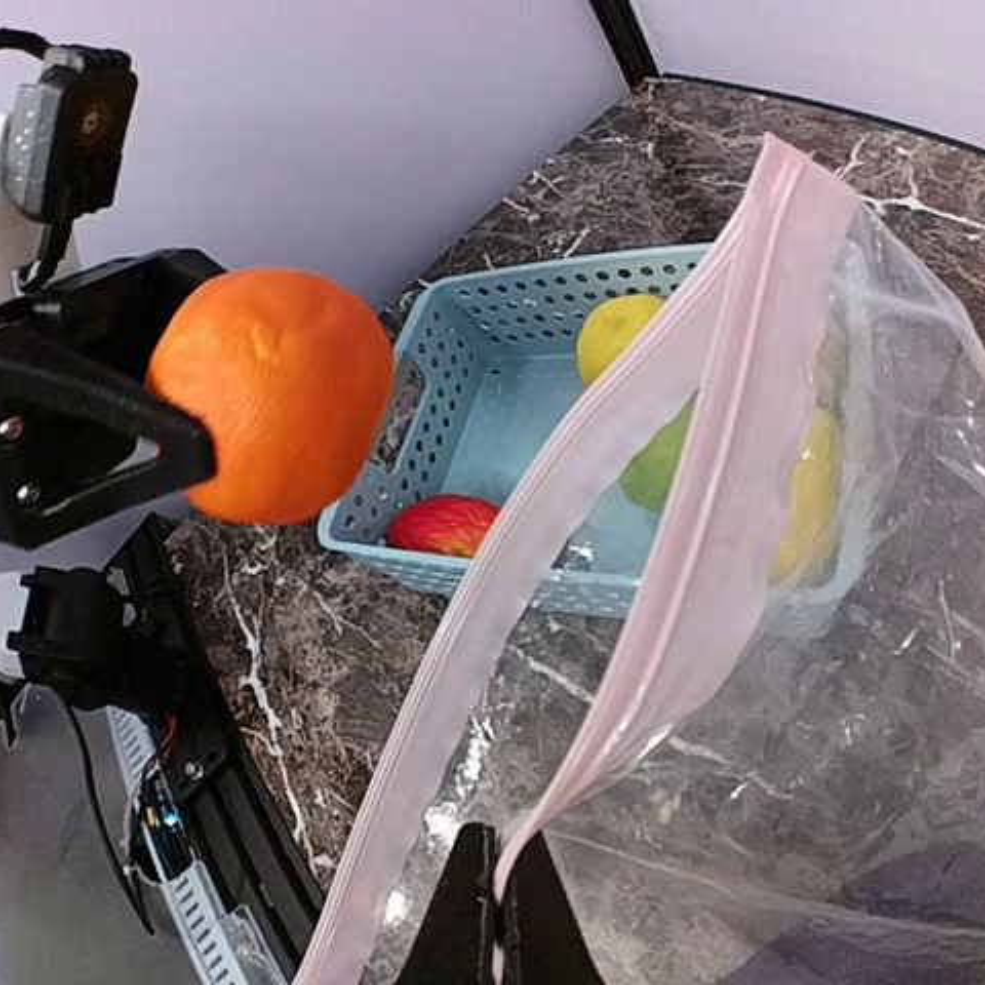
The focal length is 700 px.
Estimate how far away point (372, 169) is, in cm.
60.9
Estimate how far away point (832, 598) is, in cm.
31.6
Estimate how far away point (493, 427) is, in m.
0.497
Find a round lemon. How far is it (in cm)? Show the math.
Location: (610, 319)
Edge pixels: (576, 363), (646, 293)
Apparent size = √((646 - 576)² + (363 - 293)²) = 99 px
Physical size ≈ 6.0 cm
Distance from the camera = focal length × physical size / apparent size = 700 × 6.0 / 99 = 42.4 cm
